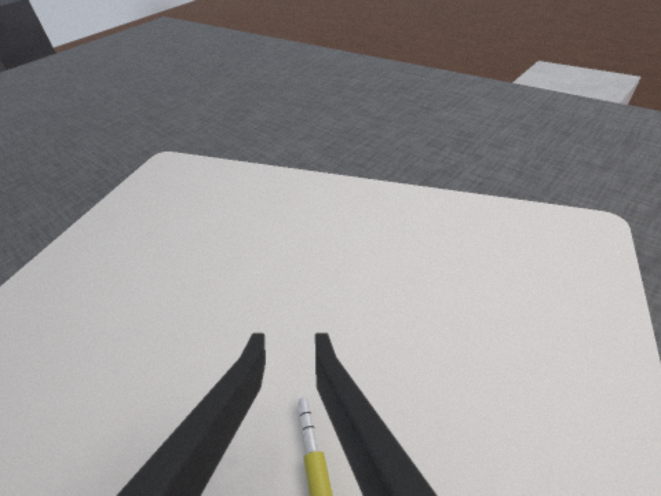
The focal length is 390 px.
Q1. am i right that the surface at (314, 272) is further from camera than the surface at (533, 108)
A1. Nope

Q2. Need to know the nearer one: the surface at (329, 459) or the surface at (526, 361).
A2. The surface at (329, 459)

Q3. From where this photo was taken, how far away is the plug at (314, 458)?
A3. Roughly 19.0 cm

Q4. What distance separates the plug at (314, 458) from the surface at (102, 374)?
A4. Roughly 14.6 cm

Q5. Between the surface at (570, 382) and the surface at (508, 104), which is at greater depth?
A5. The surface at (508, 104)

Q6. The surface at (102, 374) — depth?
A6. Roughly 23.8 cm

Q7. How far is the surface at (314, 272) to the surface at (508, 104)?
A7. Roughly 32.0 cm

